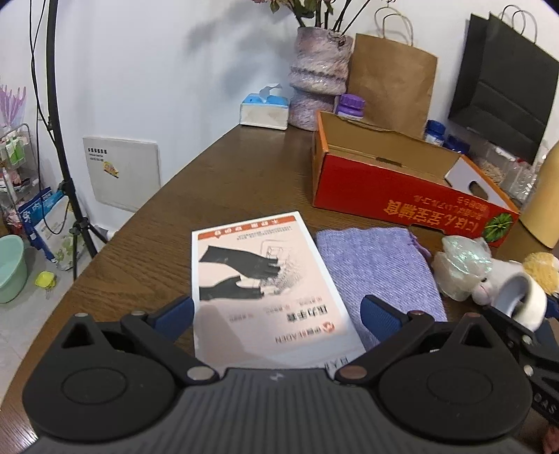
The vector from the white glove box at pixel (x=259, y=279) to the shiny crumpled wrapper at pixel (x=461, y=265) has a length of 18.2 cm.
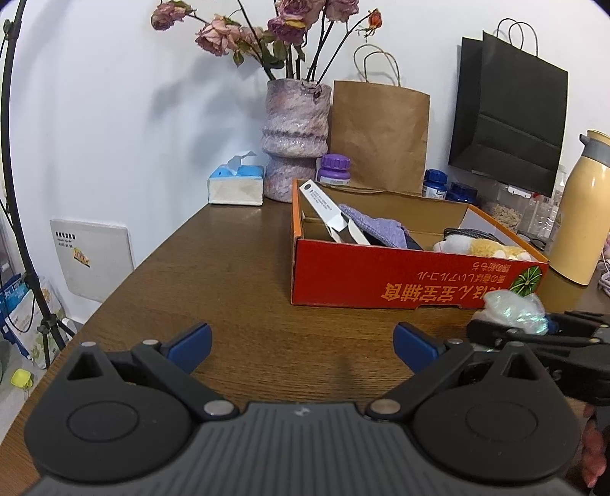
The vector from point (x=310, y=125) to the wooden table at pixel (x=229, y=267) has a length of 30.5 cm.
